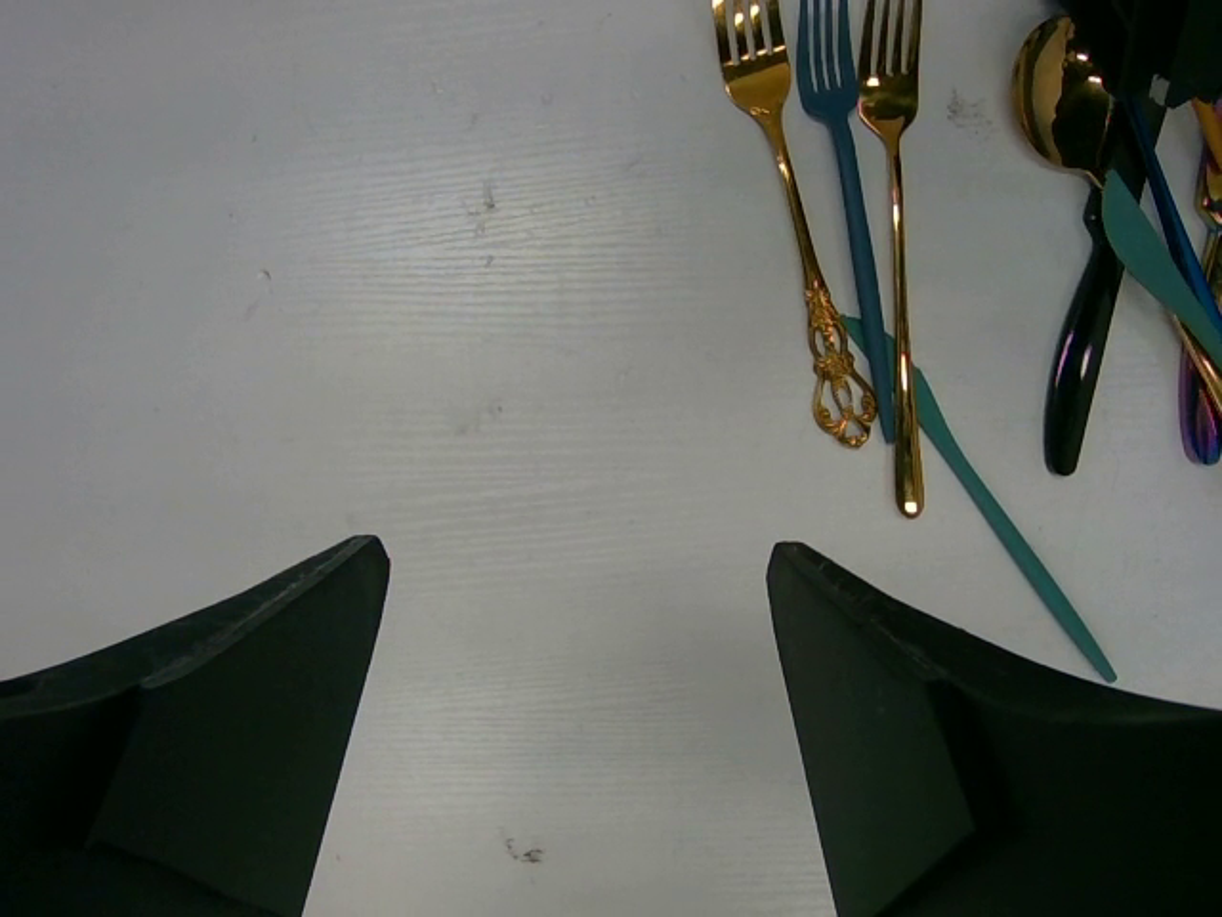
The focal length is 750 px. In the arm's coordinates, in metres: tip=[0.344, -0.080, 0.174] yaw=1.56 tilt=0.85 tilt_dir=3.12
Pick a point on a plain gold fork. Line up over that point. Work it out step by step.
Plain gold fork: at (888, 71)
Where the gripper would land: (584, 499)
Error right in the picture: about 0.118 m
Error up in the picture: about 0.169 m
Picture right, in the arm's axes = (cos(yaw), sin(yaw)) = (cos(1.56), sin(1.56)) = (0.011, 1.000)
Picture up, in the arm's axes = (-sin(yaw), cos(yaw)) = (-1.000, 0.011)
Move = error right * picture right + error up * picture up = 0.118 * (0.011, 1.000) + 0.169 * (-1.000, 0.011) = (-0.168, 0.120) m
Target = tip + move = (0.344, -0.080) + (-0.168, 0.120) = (0.176, 0.040) m
Distance to move = sqrt((-0.168)^2 + 0.120^2) = 0.206 m
Lined up already (within 0.02 m)? 0.206 >= 0.02, so no
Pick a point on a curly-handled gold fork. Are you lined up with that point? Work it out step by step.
Curly-handled gold fork: at (753, 67)
Where the gripper would land: (584, 499)
Error right in the picture: about 0.065 m
Error up in the picture: about 0.171 m
Picture right, in the arm's axes = (cos(yaw), sin(yaw)) = (cos(1.56), sin(1.56)) = (0.011, 1.000)
Picture up, in the arm's axes = (-sin(yaw), cos(yaw)) = (-1.000, 0.011)
Move = error right * picture right + error up * picture up = 0.065 * (0.011, 1.000) + 0.171 * (-1.000, 0.011) = (-0.170, 0.067) m
Target = tip + move = (0.344, -0.080) + (-0.170, 0.067) = (0.174, -0.013) m
Distance to move = sqrt((-0.170)^2 + 0.067^2) = 0.183 m
Lined up (within 0.02 m)? 0.183 >= 0.02, so no
